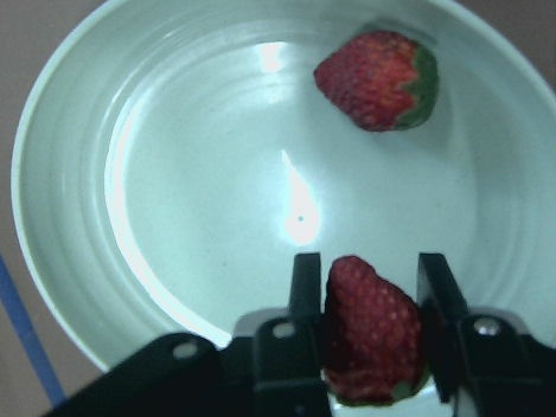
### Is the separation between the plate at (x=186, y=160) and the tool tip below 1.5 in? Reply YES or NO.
NO

